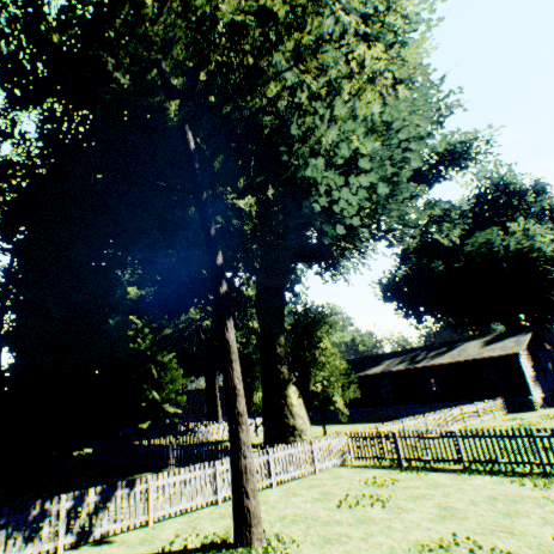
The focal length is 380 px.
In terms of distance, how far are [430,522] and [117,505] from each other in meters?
8.31

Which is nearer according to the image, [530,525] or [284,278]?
[530,525]

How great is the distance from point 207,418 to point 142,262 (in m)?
36.7

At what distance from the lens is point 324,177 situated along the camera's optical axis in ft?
49.1

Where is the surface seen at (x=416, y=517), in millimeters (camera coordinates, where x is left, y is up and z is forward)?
(-3381, -5873, 10290)

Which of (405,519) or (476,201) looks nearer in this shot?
(405,519)

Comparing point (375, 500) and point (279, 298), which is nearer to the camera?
point (375, 500)

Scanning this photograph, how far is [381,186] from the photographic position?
1430 centimetres

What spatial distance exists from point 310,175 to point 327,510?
448 inches

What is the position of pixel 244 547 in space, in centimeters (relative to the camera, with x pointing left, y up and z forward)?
(79, -605, 909)

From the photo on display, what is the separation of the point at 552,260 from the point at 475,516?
38268 mm

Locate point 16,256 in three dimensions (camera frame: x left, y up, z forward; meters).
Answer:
(13.61, 1.09, 18.76)

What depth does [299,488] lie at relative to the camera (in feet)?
47.5

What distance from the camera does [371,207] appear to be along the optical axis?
22986 mm

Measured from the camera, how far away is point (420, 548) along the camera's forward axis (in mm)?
8408

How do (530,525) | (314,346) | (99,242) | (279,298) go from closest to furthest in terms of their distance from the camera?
(530,525)
(314,346)
(99,242)
(279,298)

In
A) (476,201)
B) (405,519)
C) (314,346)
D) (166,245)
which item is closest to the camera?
(405,519)

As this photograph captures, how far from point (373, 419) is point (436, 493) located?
102ft

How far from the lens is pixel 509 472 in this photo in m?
14.0

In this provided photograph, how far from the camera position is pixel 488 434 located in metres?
14.8

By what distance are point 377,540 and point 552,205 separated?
5546 cm

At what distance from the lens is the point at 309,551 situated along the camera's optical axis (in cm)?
875

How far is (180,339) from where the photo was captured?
5774 cm
